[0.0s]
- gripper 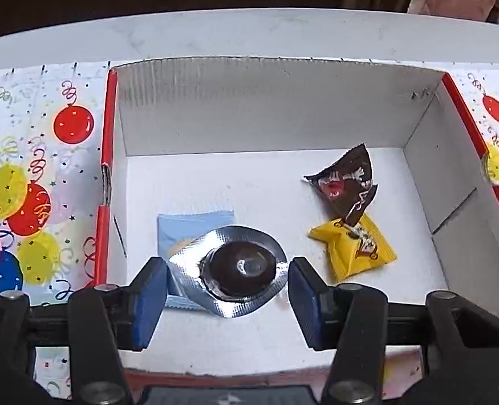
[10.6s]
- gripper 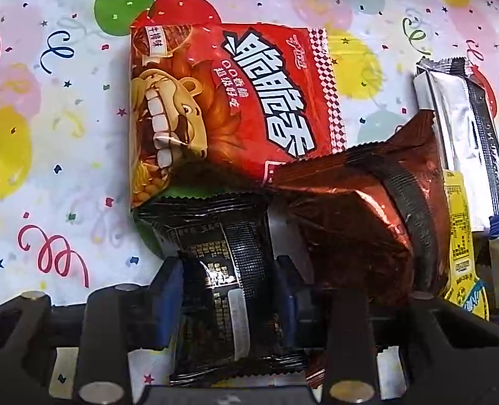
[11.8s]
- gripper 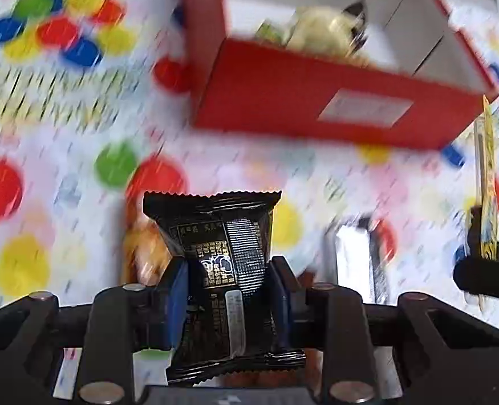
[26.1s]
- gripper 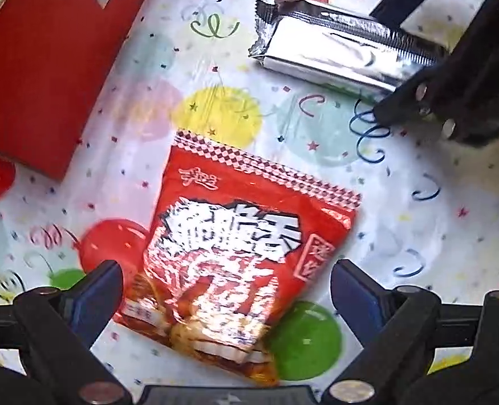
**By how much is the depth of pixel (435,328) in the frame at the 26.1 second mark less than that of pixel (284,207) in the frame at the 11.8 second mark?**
25.4 centimetres.

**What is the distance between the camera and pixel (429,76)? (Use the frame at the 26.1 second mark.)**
16.8 centimetres.

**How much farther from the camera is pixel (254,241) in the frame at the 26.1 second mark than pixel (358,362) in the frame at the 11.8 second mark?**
12.3 centimetres.

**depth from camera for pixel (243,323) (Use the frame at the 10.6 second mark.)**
14.8 centimetres.

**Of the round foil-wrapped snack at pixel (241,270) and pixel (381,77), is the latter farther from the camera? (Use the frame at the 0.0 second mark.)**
Yes.

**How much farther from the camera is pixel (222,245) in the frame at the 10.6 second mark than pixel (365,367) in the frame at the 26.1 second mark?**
8.2 centimetres.

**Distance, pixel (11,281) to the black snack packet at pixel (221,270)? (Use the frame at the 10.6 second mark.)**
9.5 centimetres.

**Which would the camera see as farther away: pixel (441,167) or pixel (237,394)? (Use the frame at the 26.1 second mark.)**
Pixel (441,167).

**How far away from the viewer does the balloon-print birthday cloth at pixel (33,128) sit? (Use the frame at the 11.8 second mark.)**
30.7 centimetres.

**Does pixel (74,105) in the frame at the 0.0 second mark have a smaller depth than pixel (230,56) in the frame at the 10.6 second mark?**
No.

